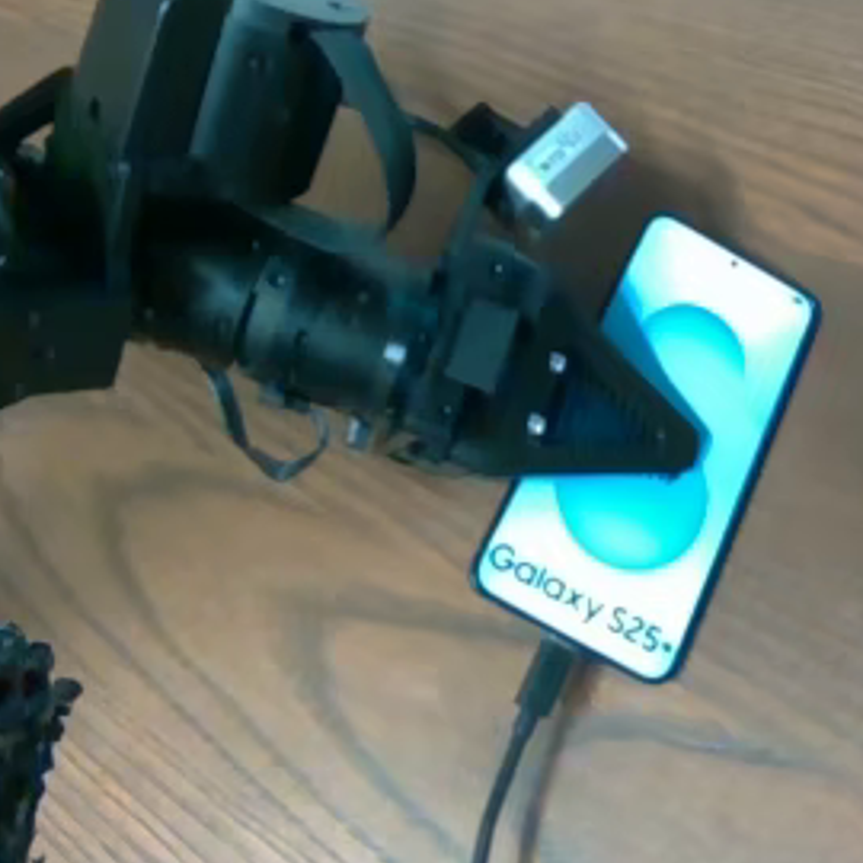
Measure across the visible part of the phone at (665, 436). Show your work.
True span ≈ 14.7 cm
Opposite edges: (566, 636), (753, 262)
Apparent span = √((753 - 566)² + (636 - 262)²) = 418 px
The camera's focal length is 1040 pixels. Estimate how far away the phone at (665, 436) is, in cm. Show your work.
Distance = focal length × true span / apparent span = 1040 × 14.7 / 418 = 36.6 cm
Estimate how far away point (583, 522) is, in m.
0.34
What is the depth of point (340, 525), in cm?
40.2
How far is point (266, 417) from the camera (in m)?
0.44
